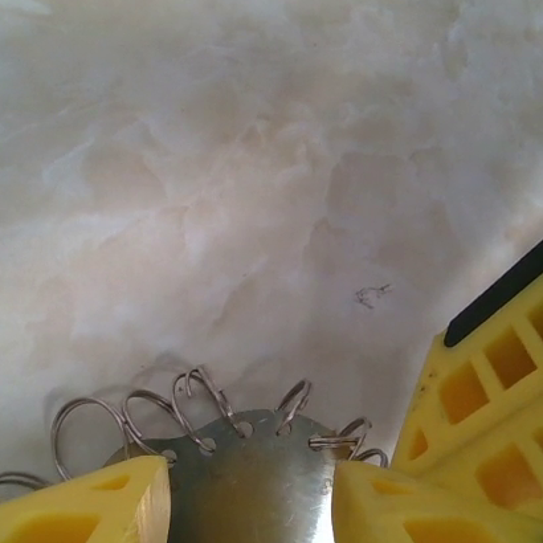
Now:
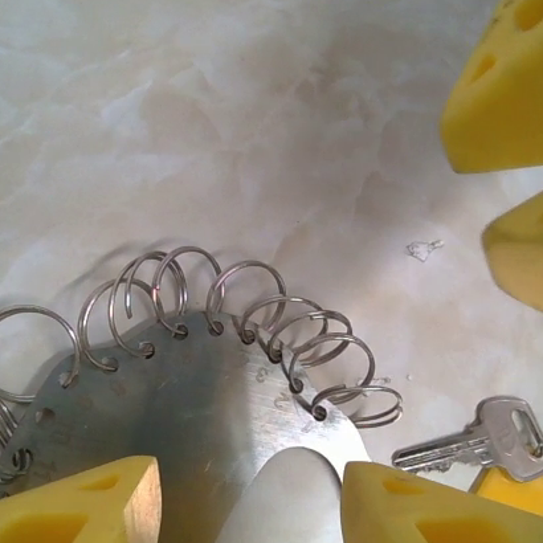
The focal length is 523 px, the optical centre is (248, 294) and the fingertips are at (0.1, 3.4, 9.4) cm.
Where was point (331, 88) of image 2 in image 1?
[278, 135]
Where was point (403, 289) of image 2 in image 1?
[353, 337]
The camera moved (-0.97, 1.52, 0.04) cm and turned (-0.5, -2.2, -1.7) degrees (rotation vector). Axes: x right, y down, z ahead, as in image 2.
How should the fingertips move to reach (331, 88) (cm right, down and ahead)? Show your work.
Match in image 1: (278, 135)
Lens distortion: small
Corrected for the turn = (278, 135) rotated by (0.5, 2.2, 1.7) degrees = (303, 131)
Parallax in y = 131 − 88 = 43 px
Pixels from centre = 131 − 294 = -163 px
Depth = (focal length × move down − pixels from centre × move ahead) ÷ parallax = (523 × 1.52 − (-163) × 0.04) ÷ 43 = (794.96 − (-6.52)) ÷ 43 = 801.48 ÷ 43 = 18.6 cm
Right of the camera = (x − centre x) × depth ÷ focal length = (331 − 248) × 18.6 ÷ 523 = 3.0 cm
Down from the camera = (y − centre y) × depth ÷ focal length = (88 − 294) × 18.6 ÷ 523 = -7.3 cm
From the fingertips = (right, down, depth) − fingertips = (3.0, -7.3, 18.6) − (0.1, 3.4, 9.4) = (2.9, -10.7, 9.2) cm
Between the fingers? no
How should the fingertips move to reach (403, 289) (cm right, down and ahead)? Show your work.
Match in image 1: (353, 337)
Lens distortion: small
Corrected for the turn = (353, 337) rotated by (0.5, 2.2, 1.7) degrees = (373, 336)
Parallax in y = 336 − 289 = 47 px
Pixels from centre = 336 − 294 = 42 px
Depth = (focal length × move down − pixels from centre × move ahead) ÷ parallax = (523 × 1.52 − 42 × 0.04) ÷ 47 = (794.96 − 1.68) ÷ 47 = 793.28 ÷ 47 = 16.9 cm
Right of the camera = (x − centre x) × depth ÷ focal length = (403 − 248) × 16.9 ÷ 523 = 5.0 cm
Down from the camera = (y − centre y) × depth ÷ focal length = (289 − 294) × 16.9 ÷ 523 = -0.2 cm
From the fingertips = (right, down, depth) − fingertips = (5.0, -0.2, 16.9) − (0.1, 3.4, 9.4) = (4.9, -3.6, 7.5) cm
Between the fingers? no
